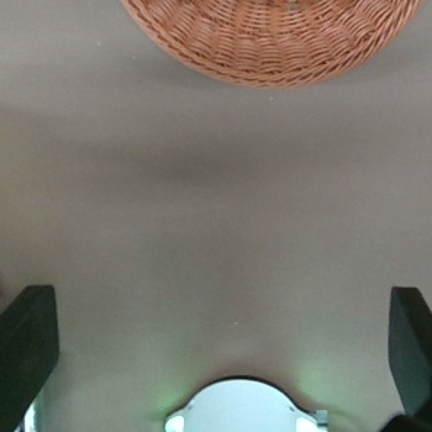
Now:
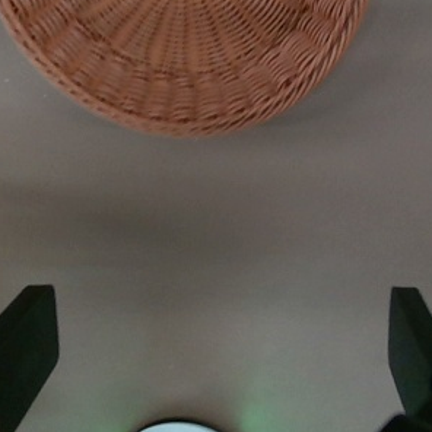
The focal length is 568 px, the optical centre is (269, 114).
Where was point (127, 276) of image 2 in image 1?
[199, 232]
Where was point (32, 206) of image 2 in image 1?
[114, 164]
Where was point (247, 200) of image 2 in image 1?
[316, 156]
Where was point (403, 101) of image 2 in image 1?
out of view
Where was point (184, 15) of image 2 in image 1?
out of view
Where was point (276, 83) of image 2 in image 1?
[355, 38]
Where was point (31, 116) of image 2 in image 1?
[119, 76]
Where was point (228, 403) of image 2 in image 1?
[288, 359]
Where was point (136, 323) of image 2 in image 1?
[205, 279]
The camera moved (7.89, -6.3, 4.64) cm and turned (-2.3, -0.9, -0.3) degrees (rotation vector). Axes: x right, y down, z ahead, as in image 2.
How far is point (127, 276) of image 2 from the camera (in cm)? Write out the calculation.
In image 1: (199, 232)
Lens distortion: small
With the camera's turn undone = (199, 232) rotated by (2.3, 0.9, 0.3) degrees = (208, 208)
Disparity in x = 208 - 127 = 81 px
Pixels from centre = 208 - 269 = -61 px
Depth = (focal length * move right - pixels from centre * move ahead) / disparity = (568 * 7.89 - (-61) * 4.64) / 81 = (4481.52 - (-283.04)) / 81 = 4764.56 / 81 = 58.8 cm
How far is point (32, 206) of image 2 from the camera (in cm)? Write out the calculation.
In image 1: (114, 164)
Lens distortion: small
With the camera's turn undone = (114, 164) rotated by (2.3, 0.9, 0.3) degrees = (124, 140)
Disparity in x = 124 - 32 = 92 px
Pixels from centre = 124 - 269 = -145 px
Depth = (focal length * move right - pixels from centre * move ahead) / disparity = (568 * 7.89 - (-145) * 4.64) / 92 = (4481.52 - (-672.8)) / 92 = 5154.32 / 92 = 56.0 cm
